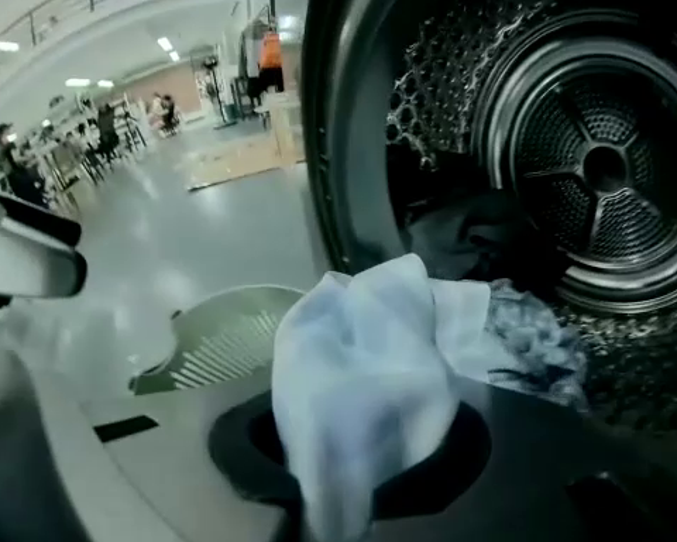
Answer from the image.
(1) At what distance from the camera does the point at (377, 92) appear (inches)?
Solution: 5.0 in
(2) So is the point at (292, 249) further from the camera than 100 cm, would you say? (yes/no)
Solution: no
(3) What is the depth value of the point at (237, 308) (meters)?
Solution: 0.345 m
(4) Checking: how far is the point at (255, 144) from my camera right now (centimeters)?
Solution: 176.9 cm
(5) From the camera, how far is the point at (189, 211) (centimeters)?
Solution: 106.1 cm
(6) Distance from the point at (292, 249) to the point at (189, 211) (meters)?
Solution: 0.762 m
